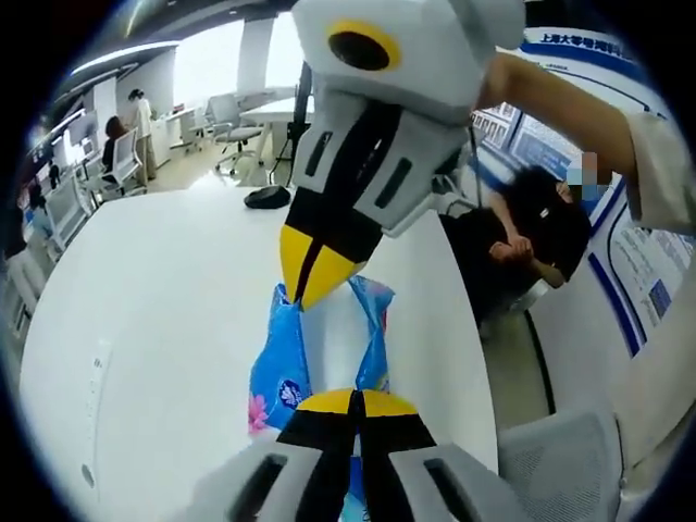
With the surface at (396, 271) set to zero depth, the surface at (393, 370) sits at -107 mm.
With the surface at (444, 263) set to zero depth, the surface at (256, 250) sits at -55 mm.
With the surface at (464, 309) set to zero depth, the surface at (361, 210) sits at -240 mm.
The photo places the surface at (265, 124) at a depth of 1535 mm.
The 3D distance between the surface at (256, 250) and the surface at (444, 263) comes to 335 mm.
